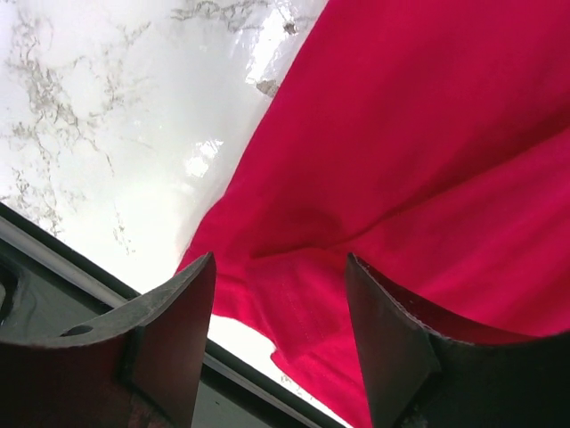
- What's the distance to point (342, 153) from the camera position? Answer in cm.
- I'd say 14.8 centimetres.
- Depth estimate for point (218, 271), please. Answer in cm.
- About 18.3 centimetres.
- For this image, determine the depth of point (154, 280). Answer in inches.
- About 7.8 inches from the camera.
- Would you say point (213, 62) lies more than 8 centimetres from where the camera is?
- Yes.
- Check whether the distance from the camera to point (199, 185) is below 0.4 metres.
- Yes.
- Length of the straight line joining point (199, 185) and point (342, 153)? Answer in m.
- That's roughly 0.070 metres.
